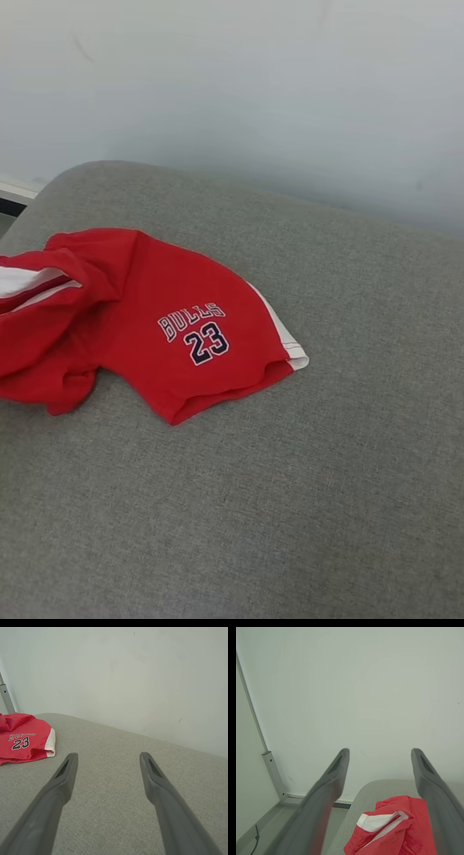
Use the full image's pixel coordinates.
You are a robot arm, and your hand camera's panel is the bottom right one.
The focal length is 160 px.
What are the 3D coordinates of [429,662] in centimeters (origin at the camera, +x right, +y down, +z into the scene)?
(26.6, -26.9, 48.6)

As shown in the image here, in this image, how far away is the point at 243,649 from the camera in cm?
76.8

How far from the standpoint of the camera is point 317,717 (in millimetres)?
753

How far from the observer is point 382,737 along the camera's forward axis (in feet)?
2.182

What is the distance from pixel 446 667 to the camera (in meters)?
0.472

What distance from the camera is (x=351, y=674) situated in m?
0.613

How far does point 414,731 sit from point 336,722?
13.39 inches

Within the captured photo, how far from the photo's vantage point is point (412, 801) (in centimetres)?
38.0

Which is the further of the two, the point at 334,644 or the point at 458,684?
the point at 334,644

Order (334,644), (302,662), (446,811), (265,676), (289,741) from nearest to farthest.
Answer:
(446,811), (334,644), (302,662), (265,676), (289,741)

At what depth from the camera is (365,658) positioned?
1.866 ft

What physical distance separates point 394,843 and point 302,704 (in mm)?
671

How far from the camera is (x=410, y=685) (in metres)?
0.541

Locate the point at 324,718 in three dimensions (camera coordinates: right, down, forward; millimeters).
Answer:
(-116, -102, 741)

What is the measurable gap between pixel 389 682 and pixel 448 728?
28.4cm

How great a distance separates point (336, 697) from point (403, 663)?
0.301 meters

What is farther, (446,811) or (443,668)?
(443,668)

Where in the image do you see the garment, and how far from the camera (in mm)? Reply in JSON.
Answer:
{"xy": [397, 830], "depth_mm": 253}
